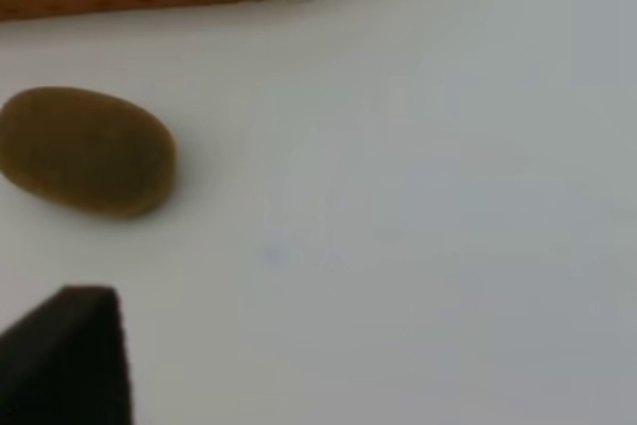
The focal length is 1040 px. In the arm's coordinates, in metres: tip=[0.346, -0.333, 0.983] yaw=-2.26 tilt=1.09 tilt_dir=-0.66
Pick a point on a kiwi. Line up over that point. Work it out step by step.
Kiwi: at (81, 149)
Where the gripper would land: below the picture
Gap right in the picture ≈ -0.170 m
Gap up in the picture ≈ 0.198 m
Picture right, in the arm's axes = (cos(yaw), sin(yaw)) = (cos(-2.26), sin(-2.26)) = (-0.636, -0.772)
Picture up, in the arm's axes = (-sin(yaw), cos(yaw)) = (0.772, -0.636)
Move = gap right × picture right + gap up × picture up = -0.170 × (-0.636, -0.772) + 0.198 × (0.772, -0.636) = (0.261, 0.005) m
Goal = tip + move = (0.346, -0.333) + (0.261, 0.005) = (0.607, -0.328) m
Length of the move = √(0.261² + 0.005²) = 0.261 m
Lined up before moving (within 0.02 m)? 0.261 ≥ 0.02, so no
